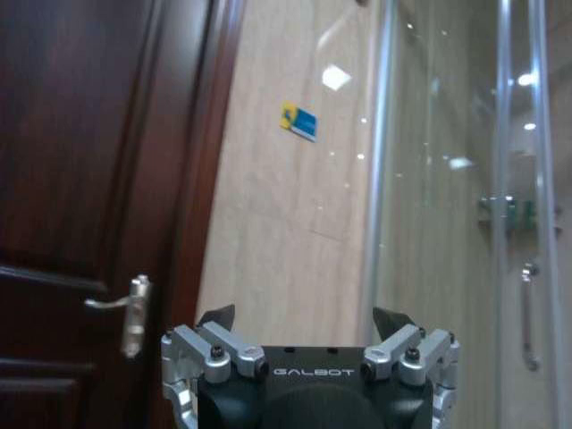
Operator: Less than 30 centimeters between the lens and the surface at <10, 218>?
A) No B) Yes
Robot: A)
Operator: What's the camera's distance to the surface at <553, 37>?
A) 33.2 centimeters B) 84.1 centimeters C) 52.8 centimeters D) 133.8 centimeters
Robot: D)
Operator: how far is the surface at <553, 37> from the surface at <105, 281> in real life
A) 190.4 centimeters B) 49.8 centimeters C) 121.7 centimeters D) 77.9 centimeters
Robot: A)
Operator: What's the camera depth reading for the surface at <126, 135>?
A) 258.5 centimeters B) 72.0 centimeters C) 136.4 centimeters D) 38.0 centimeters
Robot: B)
